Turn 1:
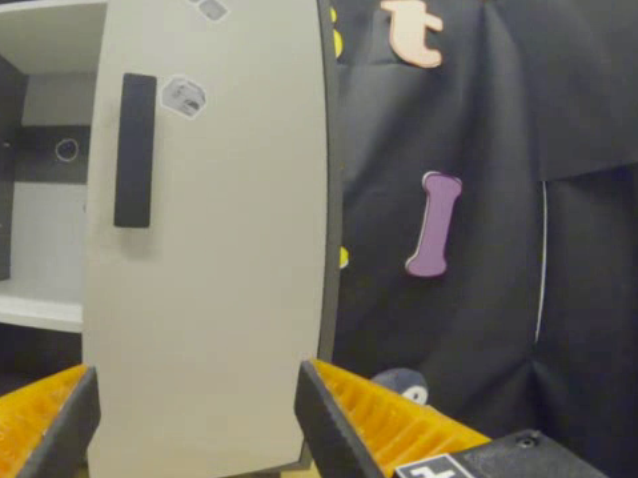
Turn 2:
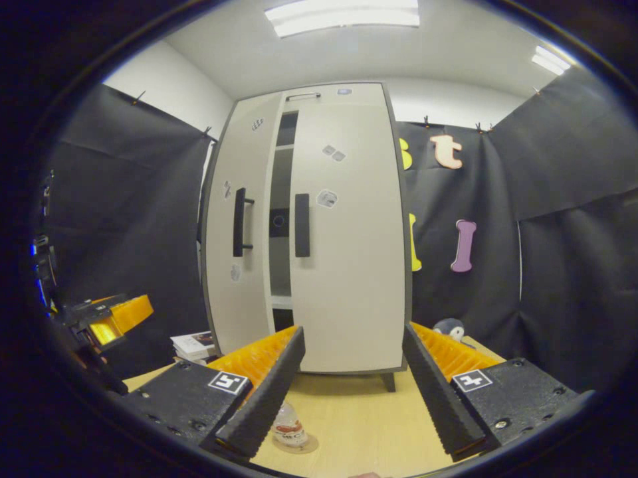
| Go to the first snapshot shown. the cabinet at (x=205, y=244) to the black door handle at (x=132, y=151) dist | 13.0 centimeters. |
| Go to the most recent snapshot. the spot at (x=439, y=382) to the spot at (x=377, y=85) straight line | 79.0 centimeters. |
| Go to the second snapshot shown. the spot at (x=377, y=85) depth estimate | 50.4 centimeters. |
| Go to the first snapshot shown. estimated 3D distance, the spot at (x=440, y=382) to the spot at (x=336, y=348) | 35.6 centimeters. |
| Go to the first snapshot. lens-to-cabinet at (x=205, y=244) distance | 42.1 centimeters. |
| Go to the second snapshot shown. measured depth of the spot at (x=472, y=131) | 91.3 centimeters. |
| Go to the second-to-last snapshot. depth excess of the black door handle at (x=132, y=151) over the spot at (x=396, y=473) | 28.9 centimeters. |
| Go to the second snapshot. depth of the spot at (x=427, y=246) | 92.6 centimeters. |
